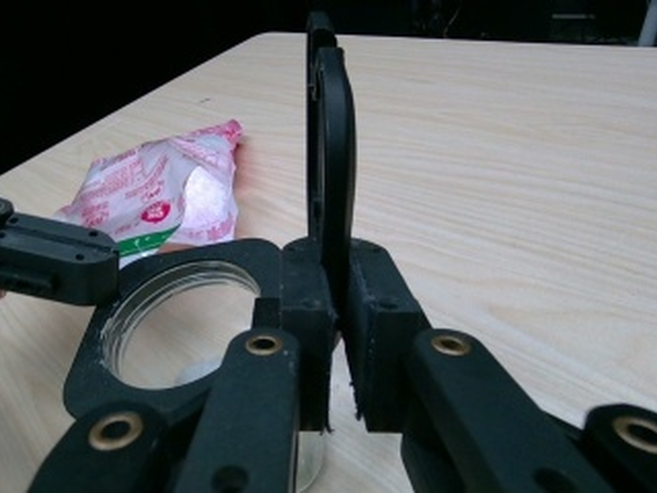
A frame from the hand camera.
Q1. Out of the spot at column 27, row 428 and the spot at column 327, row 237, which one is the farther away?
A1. The spot at column 27, row 428.

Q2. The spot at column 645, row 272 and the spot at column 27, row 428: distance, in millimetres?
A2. Approximately 331 mm.

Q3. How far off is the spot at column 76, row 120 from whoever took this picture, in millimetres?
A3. Approximately 895 mm.

